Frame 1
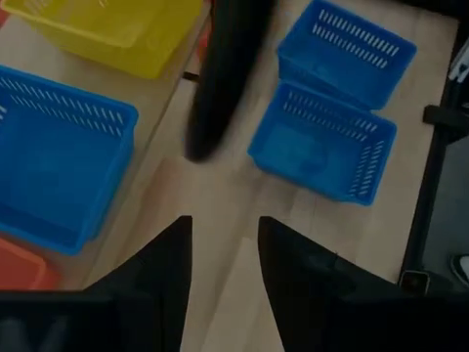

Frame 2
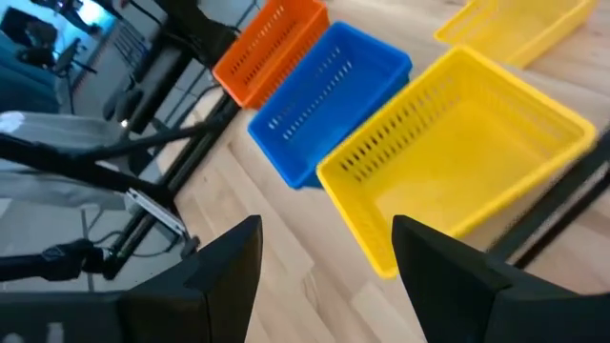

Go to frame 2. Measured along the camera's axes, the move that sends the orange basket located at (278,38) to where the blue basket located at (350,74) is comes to 9.0 cm to the right, 7.9 cm down and 8.3 cm back.
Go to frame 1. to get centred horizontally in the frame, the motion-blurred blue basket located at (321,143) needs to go left.
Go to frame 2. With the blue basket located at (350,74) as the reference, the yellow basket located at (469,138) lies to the right in the picture.
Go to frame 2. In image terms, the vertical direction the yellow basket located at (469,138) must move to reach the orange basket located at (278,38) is up.
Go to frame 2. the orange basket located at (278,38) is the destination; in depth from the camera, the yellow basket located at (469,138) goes farther
